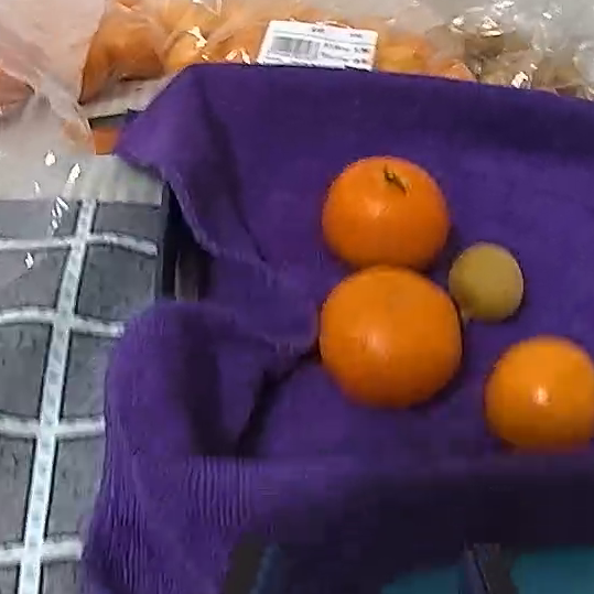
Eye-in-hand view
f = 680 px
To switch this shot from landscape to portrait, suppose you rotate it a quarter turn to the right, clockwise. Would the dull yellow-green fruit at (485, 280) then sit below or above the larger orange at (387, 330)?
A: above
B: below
B
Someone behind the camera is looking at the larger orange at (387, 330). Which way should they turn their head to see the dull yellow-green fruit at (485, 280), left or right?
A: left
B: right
B
